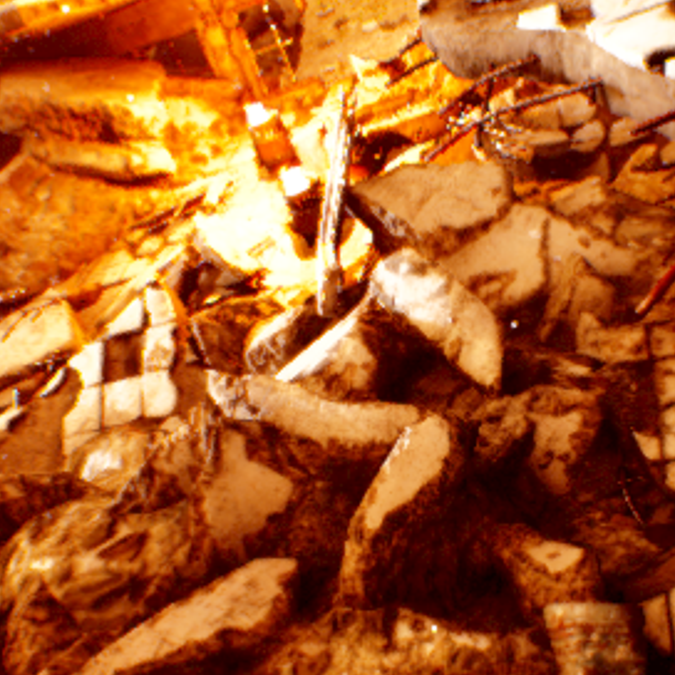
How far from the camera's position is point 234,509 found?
583cm

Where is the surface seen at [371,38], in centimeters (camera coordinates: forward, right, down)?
(1825, 87, -635)

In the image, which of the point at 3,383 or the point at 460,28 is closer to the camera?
the point at 460,28

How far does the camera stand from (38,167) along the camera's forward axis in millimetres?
15231

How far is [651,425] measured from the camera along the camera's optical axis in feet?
18.7

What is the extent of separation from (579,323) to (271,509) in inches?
124

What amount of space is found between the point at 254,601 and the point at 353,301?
153 inches

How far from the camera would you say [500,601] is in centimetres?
509

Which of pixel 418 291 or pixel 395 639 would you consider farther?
pixel 418 291

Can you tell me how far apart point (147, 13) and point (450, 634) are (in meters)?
14.5

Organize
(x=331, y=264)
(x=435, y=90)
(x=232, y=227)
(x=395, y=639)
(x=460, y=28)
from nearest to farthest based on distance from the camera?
(x=460, y=28), (x=395, y=639), (x=331, y=264), (x=232, y=227), (x=435, y=90)

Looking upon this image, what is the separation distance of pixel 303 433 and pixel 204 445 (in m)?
0.74

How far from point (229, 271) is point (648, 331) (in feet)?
19.1

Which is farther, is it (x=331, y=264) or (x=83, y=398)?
(x=83, y=398)

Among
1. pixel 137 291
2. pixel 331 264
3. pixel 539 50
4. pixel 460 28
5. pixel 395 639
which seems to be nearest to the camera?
pixel 539 50

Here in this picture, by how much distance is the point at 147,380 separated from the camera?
936cm

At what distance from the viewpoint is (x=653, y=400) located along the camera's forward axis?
5.87m

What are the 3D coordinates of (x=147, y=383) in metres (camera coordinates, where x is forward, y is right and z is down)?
(9.35, -2.09, 0.59)

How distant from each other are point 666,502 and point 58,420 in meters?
7.25

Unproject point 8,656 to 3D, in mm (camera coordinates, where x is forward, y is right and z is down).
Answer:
(5624, -2259, 2254)

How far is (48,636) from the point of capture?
5678 millimetres

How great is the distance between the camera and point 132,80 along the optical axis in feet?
51.1

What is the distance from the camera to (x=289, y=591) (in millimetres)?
5442
